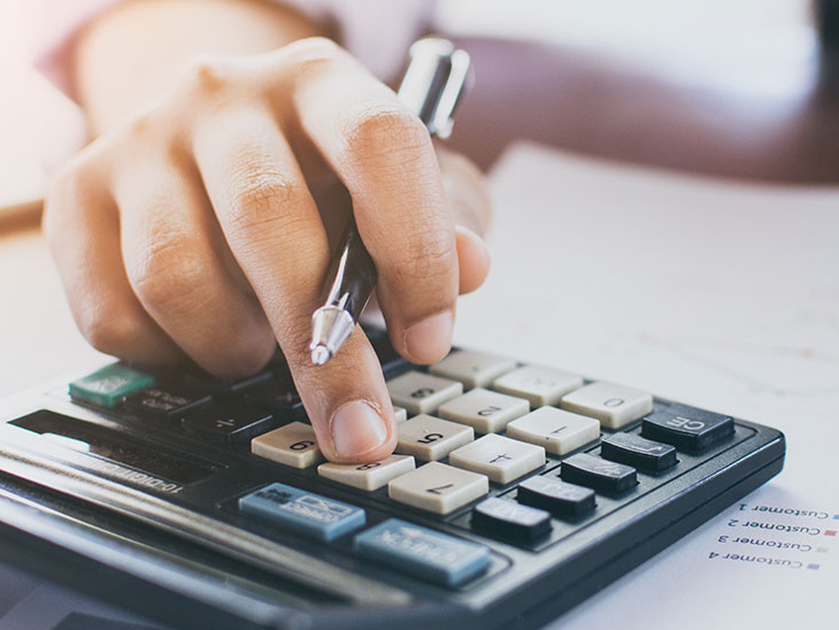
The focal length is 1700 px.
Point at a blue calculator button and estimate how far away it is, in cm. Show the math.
Location: (423, 552)
Opposite edges: (356, 537), (486, 568)
Size in the image = sqrt((486 - 356)**2 + (568 - 537)**2) = 134 px
Physical size ~ 2.1 cm
Distance = focal length * physical size / size in the image = 1700 * 2.1 / 134 = 26.6 cm
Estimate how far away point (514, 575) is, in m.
0.263
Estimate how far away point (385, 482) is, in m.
0.296
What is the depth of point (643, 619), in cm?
27.6
